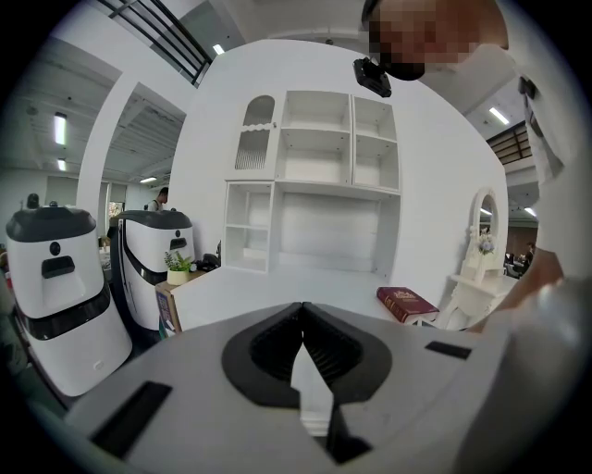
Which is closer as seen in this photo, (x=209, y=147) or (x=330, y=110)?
(x=330, y=110)

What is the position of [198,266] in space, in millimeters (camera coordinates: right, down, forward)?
(-688, 210, 823)

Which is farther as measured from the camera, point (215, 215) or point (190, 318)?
point (215, 215)

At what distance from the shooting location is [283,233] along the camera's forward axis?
1.005m

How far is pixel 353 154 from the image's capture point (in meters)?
0.653

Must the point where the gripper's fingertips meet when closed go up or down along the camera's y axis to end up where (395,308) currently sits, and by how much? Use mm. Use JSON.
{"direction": "down", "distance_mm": 211}

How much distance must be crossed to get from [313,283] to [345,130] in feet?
2.770

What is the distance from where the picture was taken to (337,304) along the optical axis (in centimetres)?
49.7

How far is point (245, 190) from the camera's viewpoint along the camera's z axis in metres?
0.865

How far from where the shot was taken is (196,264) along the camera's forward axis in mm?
817

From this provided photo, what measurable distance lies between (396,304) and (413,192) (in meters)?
0.854

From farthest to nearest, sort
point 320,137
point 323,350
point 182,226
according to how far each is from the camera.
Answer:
point 182,226
point 320,137
point 323,350

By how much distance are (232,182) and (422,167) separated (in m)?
1.341

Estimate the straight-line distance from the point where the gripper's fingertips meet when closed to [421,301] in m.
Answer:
0.593

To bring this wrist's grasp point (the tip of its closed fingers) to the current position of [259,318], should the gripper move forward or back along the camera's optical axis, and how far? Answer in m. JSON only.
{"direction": "back", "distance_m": 0.028}

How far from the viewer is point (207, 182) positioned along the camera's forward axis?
1092mm

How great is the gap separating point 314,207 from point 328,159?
356 millimetres

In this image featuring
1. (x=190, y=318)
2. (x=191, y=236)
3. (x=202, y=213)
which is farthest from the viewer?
(x=202, y=213)

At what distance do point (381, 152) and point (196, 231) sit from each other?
5.397ft

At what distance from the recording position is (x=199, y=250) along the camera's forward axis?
3.812 ft

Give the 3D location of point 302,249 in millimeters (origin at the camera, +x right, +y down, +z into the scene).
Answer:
(21, 101, 996)

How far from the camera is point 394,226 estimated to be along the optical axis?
2.309ft

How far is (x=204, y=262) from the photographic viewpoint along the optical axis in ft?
2.814

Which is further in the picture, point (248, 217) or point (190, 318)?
point (248, 217)

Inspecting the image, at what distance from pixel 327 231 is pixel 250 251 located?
574 mm

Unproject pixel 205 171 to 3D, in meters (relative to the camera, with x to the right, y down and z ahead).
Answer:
(-0.866, -0.593, 1.089)

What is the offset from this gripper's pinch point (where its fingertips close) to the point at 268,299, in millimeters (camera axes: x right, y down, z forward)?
(-123, 189, 384)
